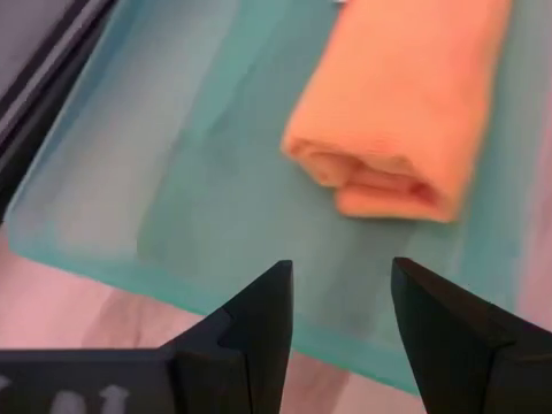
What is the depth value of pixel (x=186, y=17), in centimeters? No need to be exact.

Estimated at 26 cm.

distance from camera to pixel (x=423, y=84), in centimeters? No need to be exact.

Looks like 15 cm.

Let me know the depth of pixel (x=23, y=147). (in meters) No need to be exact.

It's roughly 0.24 m from the lens.

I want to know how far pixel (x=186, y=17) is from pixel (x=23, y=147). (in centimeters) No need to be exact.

Somewhere around 13 cm.

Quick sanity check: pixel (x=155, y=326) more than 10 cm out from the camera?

Yes.

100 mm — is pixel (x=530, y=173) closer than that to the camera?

No.

